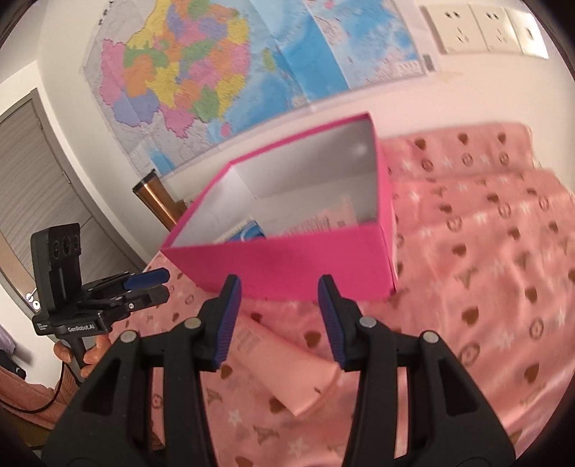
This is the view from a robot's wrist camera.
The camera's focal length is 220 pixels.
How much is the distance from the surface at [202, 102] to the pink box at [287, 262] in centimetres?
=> The distance is about 41.4cm.
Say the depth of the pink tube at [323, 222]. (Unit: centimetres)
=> Around 21.7cm.
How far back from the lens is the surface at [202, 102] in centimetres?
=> It's roughly 41.3cm from the lens.
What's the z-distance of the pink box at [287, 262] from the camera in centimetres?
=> The pink box at [287, 262] sits about 19.2cm away.
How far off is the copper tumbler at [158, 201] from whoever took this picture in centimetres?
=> Roughly 53.2cm.
